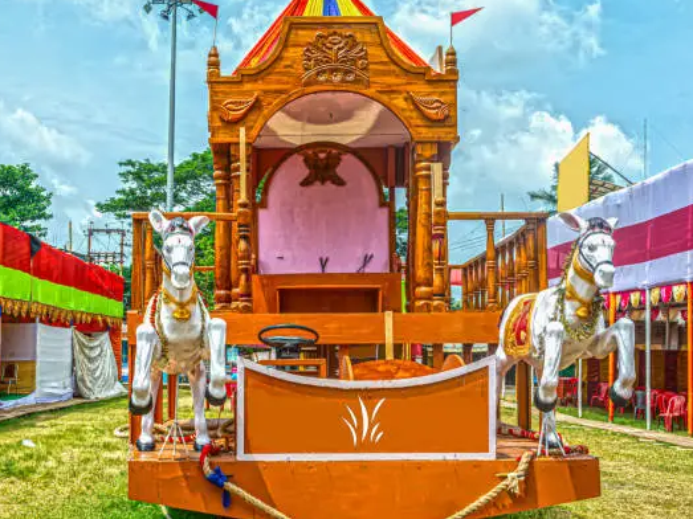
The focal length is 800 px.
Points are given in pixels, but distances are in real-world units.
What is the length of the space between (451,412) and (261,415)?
3.58 ft

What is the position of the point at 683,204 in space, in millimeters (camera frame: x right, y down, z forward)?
(5833, -954, 13811)

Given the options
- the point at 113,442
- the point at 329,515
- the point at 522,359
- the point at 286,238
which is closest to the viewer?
the point at 329,515

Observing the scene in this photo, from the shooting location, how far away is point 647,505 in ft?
26.6

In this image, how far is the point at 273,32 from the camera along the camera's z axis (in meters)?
8.88

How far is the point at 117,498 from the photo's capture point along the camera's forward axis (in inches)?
333

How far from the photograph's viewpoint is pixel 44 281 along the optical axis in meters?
19.7

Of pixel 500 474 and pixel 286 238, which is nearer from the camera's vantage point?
pixel 500 474

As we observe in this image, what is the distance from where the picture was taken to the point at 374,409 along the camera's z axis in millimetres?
4589

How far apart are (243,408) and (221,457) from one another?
366 millimetres

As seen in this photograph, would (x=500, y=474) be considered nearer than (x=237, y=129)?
Yes

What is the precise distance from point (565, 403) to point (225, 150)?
54.8 feet

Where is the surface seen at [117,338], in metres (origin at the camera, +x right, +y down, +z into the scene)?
(-8.55, 2.94, 29.93)

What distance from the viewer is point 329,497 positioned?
452cm

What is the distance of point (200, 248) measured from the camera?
31406mm

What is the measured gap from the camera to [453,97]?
24.4ft

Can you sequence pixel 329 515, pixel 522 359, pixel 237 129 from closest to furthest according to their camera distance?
pixel 329 515
pixel 522 359
pixel 237 129

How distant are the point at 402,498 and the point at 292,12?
642 centimetres

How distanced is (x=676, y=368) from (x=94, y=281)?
675 inches

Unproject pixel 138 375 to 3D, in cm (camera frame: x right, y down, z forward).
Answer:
(-124, 69, 480)

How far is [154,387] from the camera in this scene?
525 cm

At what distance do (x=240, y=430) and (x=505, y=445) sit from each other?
1853 mm

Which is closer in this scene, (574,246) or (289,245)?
(574,246)
